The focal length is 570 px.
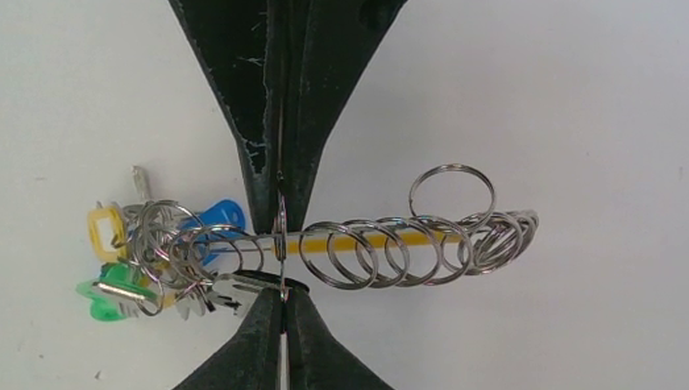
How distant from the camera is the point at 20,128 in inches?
9.70

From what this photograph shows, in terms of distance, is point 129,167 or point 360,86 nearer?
point 129,167

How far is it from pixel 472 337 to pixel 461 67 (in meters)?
0.174

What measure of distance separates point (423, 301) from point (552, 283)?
0.112 metres

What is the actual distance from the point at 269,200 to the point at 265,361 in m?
0.056

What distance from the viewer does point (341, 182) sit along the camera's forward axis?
32.9cm

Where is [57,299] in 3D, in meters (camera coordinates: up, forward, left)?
(-0.048, 0.247, 0.133)

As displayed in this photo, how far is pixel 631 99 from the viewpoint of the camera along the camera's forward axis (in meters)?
0.465

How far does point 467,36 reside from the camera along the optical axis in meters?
0.386

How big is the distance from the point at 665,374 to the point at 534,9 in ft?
0.994

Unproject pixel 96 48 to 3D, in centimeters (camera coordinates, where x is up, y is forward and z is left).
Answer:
(7.1, 26.7, 12.0)

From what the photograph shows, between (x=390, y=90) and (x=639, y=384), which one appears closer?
(x=390, y=90)

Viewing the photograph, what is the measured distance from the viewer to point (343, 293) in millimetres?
324

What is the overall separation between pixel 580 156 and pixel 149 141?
309 millimetres

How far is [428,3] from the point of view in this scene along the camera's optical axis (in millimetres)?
372

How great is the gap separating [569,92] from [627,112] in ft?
0.211

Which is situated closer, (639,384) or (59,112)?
(59,112)

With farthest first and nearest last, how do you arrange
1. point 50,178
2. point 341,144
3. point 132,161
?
point 341,144 → point 132,161 → point 50,178

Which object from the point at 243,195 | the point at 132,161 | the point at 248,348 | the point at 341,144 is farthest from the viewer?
the point at 341,144

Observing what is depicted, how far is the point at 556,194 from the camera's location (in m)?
0.416

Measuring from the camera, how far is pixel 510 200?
15.49 inches

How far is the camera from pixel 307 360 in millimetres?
94

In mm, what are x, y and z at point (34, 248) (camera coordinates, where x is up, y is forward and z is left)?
(-24, 244, 141)
